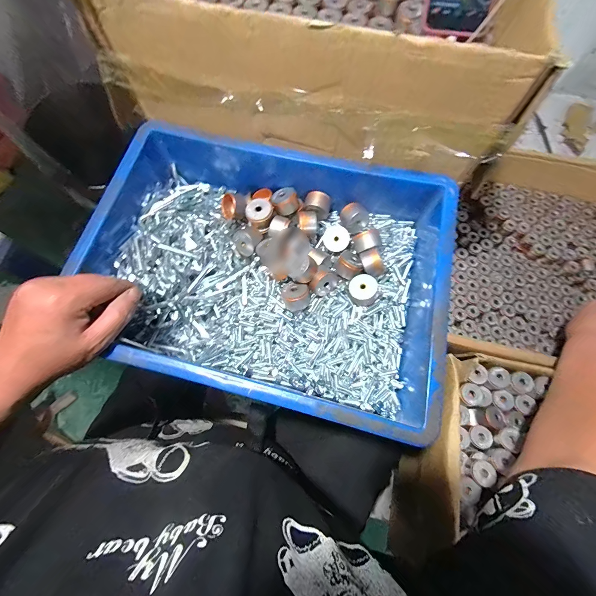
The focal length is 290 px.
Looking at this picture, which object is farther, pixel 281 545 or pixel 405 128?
pixel 405 128

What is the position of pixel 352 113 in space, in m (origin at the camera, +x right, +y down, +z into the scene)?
(0.057, -0.194, 0.306)

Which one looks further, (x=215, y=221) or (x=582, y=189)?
(x=582, y=189)

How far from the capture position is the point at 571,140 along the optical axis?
800mm

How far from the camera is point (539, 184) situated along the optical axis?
1.879 ft

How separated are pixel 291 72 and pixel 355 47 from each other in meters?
0.065

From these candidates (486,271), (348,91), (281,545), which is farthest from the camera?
(486,271)

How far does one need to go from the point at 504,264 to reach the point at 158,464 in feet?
2.038

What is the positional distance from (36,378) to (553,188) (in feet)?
2.755

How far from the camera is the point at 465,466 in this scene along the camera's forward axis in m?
0.368

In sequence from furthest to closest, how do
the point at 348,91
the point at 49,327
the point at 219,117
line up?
the point at 219,117
the point at 348,91
the point at 49,327

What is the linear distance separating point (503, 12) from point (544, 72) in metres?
0.140

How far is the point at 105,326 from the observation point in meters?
0.267

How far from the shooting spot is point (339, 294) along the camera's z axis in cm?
38.3

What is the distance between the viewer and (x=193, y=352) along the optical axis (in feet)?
1.218

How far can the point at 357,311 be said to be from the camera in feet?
1.271

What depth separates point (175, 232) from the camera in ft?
1.261

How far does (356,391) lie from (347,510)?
205 millimetres

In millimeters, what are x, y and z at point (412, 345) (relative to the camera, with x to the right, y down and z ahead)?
(138, 58, 351)

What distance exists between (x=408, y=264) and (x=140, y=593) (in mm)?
393

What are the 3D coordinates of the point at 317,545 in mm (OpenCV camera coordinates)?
(14, 186, 216)

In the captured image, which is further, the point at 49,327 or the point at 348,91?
the point at 348,91

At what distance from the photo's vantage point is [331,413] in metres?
0.272
